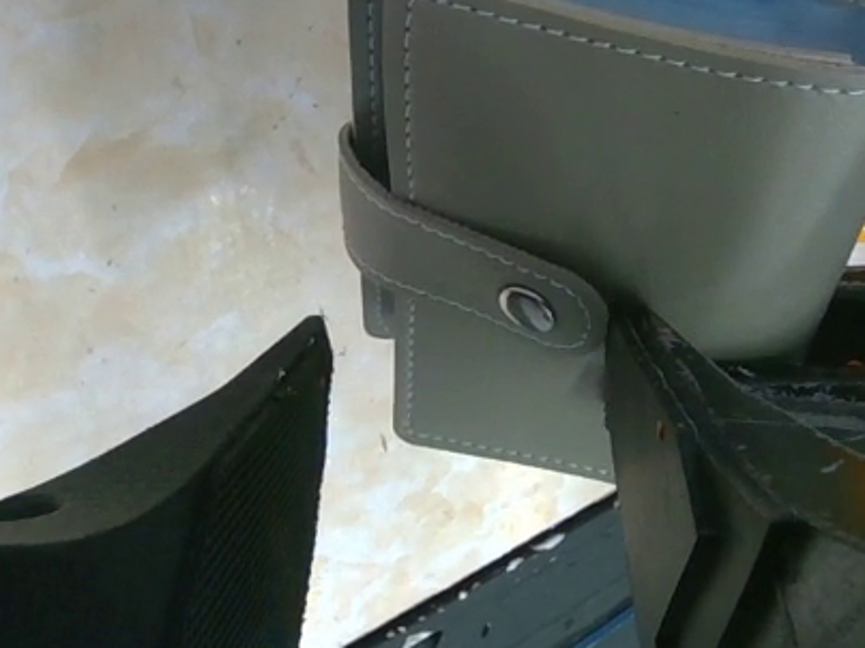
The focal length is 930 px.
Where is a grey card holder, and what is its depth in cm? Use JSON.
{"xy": [638, 86], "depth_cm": 11.8}
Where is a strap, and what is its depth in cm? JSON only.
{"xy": [417, 252], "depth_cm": 14.6}
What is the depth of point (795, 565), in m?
0.064
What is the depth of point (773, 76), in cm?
11.2
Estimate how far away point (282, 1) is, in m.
0.220
